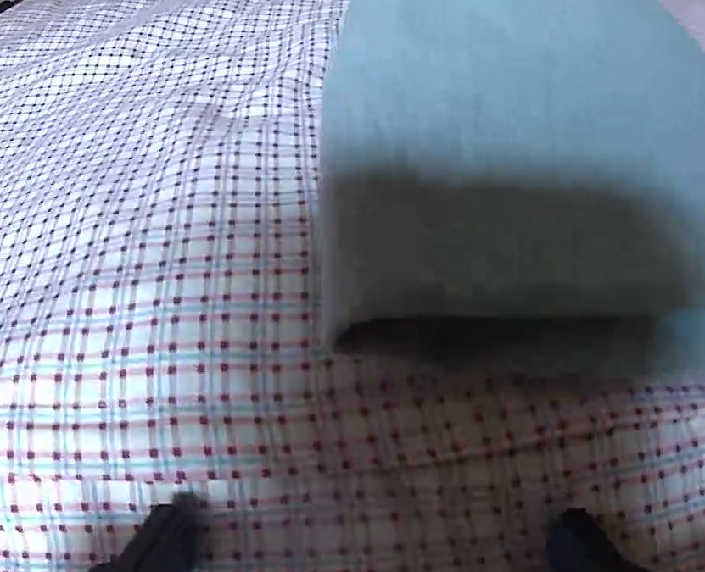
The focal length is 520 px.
Where along the depth axis is the pink checked bedsheet at (52, 218), counting from the camera? Tell me briefly. Approximately 15.6 cm.
How much more remote from the camera is point (704, 3) than point (619, 363)? Tell me briefly. Close to 26.6 cm.
Which is closer to the camera if you compare point (292, 558) and point (241, 221)? Tell me briefly. It's point (292, 558).
What's the 3D distance the pink checked bedsheet at (52, 218) to point (255, 280)? Tell me briefly. Looks like 8.4 cm.
Distance of point (109, 447) from camera < 20 cm? yes
depth from camera for point (255, 280)
Tell me briefly. About 13.2 cm.
Work out how far point (244, 502) is from the camera's viewpoint. Tell me briefly. Roughly 10.1 cm from the viewpoint.
How much distance lies between point (619, 363) and point (292, 558), point to point? Tell me briefly. About 8.6 cm, straight-line.
